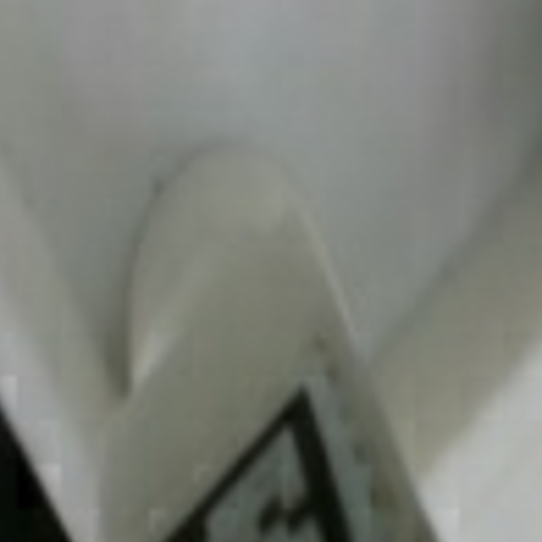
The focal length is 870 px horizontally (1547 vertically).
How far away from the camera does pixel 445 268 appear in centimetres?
15.0

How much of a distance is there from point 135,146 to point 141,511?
6.2 cm

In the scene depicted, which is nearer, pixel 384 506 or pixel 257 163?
pixel 384 506

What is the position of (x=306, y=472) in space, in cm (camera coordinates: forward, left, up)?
(7.9, -0.3, -1.0)

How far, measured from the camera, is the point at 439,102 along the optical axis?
0.473ft

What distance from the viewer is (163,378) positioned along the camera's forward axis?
93 mm

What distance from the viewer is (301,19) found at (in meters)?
0.138

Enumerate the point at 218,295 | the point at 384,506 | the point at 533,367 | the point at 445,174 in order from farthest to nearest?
the point at 445,174, the point at 533,367, the point at 218,295, the point at 384,506

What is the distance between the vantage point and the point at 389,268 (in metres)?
0.148

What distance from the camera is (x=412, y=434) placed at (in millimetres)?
134

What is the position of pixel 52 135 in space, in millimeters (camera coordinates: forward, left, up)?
(135, 34, 12)

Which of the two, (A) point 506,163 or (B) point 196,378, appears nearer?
(B) point 196,378

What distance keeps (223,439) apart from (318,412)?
0.011 metres

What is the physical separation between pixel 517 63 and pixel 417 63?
0.017 m

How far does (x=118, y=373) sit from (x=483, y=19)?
0.067m

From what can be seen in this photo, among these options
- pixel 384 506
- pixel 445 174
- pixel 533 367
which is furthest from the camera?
pixel 445 174

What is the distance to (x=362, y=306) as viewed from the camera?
0.149 metres

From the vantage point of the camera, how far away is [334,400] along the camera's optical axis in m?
0.083

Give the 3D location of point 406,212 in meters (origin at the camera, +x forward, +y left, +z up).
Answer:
(0.147, -0.023, 0.005)

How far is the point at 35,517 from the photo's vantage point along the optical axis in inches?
5.81

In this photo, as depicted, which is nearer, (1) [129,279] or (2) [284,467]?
(2) [284,467]
